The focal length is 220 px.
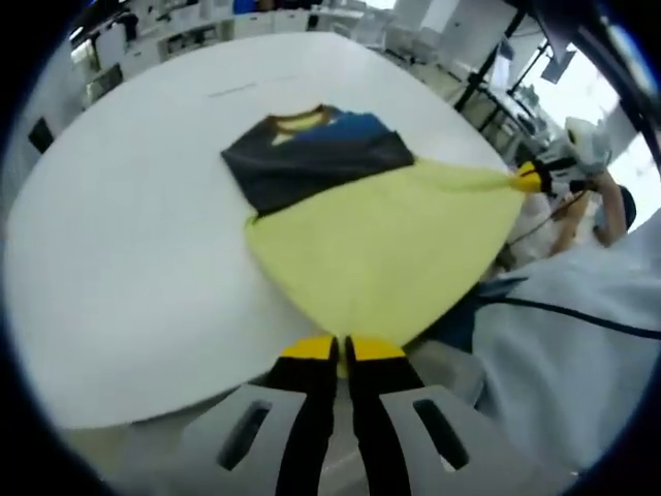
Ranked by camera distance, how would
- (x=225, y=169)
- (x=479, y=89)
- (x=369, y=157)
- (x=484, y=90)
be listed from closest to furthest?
(x=225, y=169)
(x=369, y=157)
(x=484, y=90)
(x=479, y=89)

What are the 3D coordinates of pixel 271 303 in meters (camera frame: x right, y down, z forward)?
(-0.081, 0.072, 0.244)

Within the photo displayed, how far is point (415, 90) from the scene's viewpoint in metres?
0.59

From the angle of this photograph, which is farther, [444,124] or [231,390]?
[444,124]

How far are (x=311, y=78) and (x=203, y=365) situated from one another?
26.46 inches

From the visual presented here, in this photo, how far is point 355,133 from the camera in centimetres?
38.6

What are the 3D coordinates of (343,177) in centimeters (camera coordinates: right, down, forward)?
(0.5, -9.8, 32.0)

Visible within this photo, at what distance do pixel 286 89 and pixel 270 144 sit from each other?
228mm

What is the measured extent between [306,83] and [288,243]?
0.47m

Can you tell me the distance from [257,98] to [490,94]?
753 millimetres

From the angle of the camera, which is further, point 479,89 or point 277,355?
point 479,89

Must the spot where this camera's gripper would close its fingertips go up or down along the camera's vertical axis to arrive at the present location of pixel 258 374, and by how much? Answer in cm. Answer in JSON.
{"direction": "down", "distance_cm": 10.2}

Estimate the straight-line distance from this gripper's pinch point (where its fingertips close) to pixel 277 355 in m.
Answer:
0.14

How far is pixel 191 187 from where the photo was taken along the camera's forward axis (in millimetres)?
279

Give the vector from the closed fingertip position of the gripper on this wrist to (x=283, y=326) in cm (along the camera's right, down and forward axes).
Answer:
(-6.3, 4.7, 11.3)

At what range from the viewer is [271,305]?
0.24 meters

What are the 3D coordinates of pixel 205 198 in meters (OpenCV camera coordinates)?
(-0.200, -0.064, 0.278)

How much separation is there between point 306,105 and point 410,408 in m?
0.51

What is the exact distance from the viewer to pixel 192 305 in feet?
0.72

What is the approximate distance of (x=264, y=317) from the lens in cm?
23.6

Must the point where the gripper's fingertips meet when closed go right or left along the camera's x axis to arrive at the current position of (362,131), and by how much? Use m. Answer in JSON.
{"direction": "right", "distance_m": 0.046}

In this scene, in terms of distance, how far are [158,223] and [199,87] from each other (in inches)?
17.22

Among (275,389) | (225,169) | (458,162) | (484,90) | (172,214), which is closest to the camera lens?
(275,389)

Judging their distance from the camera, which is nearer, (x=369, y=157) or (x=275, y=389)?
(x=275, y=389)

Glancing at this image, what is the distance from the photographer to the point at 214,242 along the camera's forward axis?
0.843ft

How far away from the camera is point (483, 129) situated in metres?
1.34

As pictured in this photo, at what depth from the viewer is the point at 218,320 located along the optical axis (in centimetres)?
22.0
